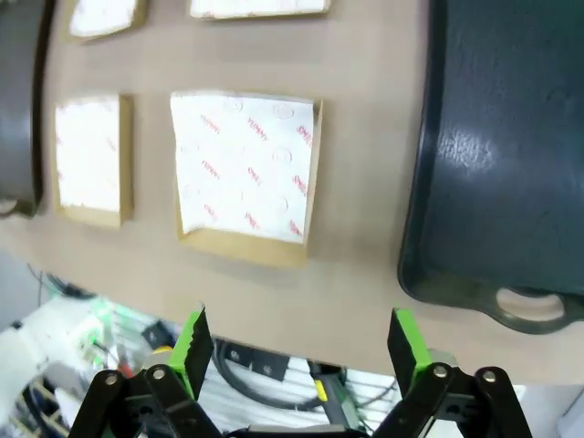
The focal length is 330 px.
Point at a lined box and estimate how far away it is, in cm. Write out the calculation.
Position in the image: (247, 174)
Edge pixels: (231, 257), (248, 93)
Span in the image = √((248 - 231)² + (257 - 93)²) = 165 px
Actual span ≈ 14.8 cm
Distance = focal length · actual span / span in the image = 330 · 14.8 / 165 = 29.6 cm
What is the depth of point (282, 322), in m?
0.33
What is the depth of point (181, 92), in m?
0.29
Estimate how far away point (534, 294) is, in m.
0.26
